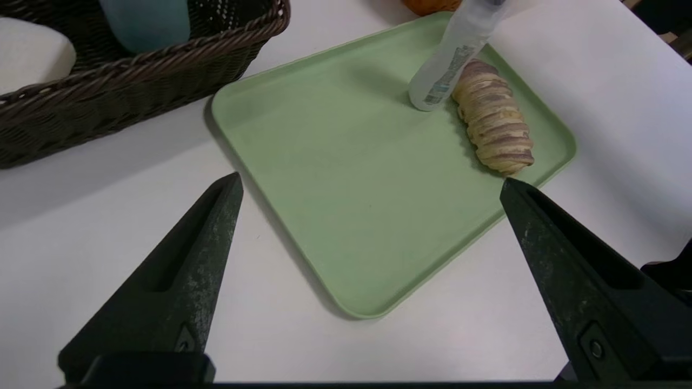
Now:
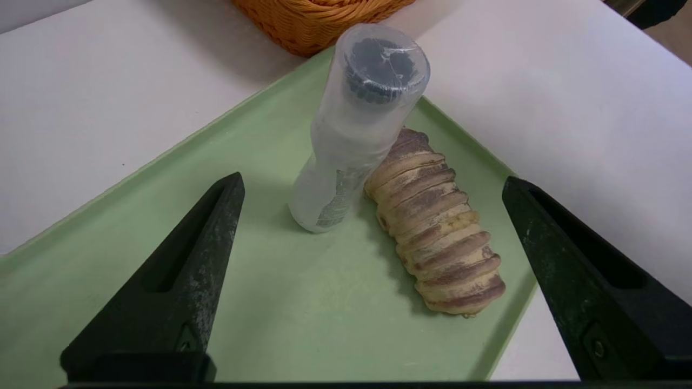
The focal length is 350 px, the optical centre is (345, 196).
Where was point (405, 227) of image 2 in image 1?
[476, 112]
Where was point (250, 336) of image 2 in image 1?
[377, 149]
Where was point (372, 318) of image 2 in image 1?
[447, 162]
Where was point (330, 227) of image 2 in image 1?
[430, 106]
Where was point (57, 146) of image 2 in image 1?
hidden
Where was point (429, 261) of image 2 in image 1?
[489, 130]
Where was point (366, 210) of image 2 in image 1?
[451, 107]
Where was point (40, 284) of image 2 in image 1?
[273, 93]
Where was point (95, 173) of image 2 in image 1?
[299, 49]
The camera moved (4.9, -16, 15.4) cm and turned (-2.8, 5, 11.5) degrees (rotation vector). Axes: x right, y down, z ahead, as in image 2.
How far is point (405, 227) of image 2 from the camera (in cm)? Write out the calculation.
Same point in image 1: (476, 112)
Lens distortion: small
With the camera's turn undone = (476, 112) rotated by (2.8, -5, -11.5) degrees = (423, 75)
Disparity in y = 75 − 227 = -152 px
Pixels from centre = 75 − 196 = -121 px
Depth = (focal length × move down − pixels from centre × move ahead) / disparity = (350 × (-16) − (-121) × 15.4) / (-152) = (-5600 − (-1863.4)) / (-152) = -3736.6 / (-152) = 24.6 cm
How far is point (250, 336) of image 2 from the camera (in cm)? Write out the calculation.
Same point in image 1: (377, 149)
Lens distortion: small
With the camera's turn undone = (377, 149) rotated by (2.8, -5, -11.5) degrees = (335, 129)
Disparity in y = 129 − 336 = -207 px
Pixels from centre = 129 − 196 = -67 px
Depth = (focal length × move down − pixels from centre × move ahead) / disparity = (350 × (-16) − (-67) × 15.4) / (-207) = (-5600 − (-1031.8)) / (-207) = -4568.2 / (-207) = 22.1 cm
